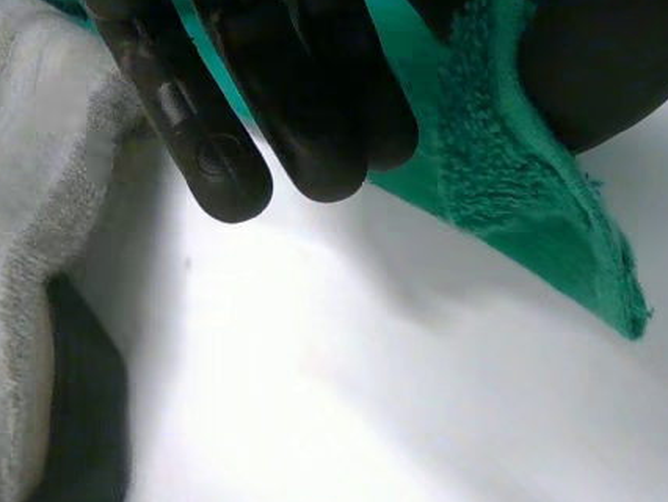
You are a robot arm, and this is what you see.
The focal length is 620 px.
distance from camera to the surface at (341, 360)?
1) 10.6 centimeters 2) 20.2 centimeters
2
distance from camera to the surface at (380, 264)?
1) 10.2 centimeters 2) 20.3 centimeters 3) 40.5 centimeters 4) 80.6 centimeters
2
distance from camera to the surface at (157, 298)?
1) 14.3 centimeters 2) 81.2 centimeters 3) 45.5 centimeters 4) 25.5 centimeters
4
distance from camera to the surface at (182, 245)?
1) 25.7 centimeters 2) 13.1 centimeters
1
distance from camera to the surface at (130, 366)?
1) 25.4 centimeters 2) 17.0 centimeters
1
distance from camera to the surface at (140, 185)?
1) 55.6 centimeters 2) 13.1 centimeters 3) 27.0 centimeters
3
